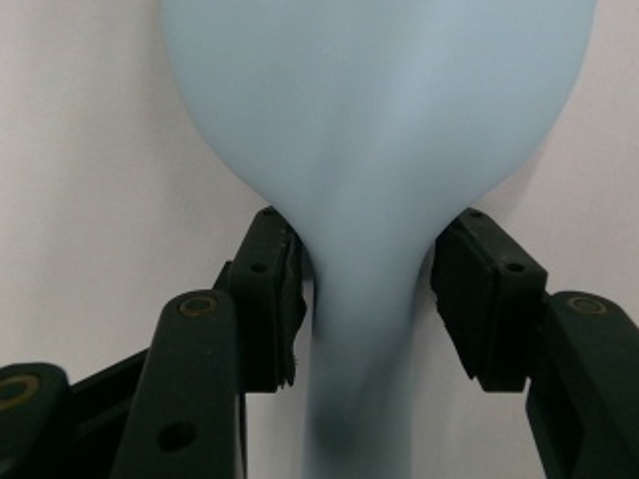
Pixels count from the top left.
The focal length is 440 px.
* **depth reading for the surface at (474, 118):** 6.5 centimeters
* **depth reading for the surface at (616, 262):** 10.9 centimeters
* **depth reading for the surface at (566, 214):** 10.7 centimeters
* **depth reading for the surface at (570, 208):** 10.7 centimeters
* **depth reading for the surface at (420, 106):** 6.3 centimeters
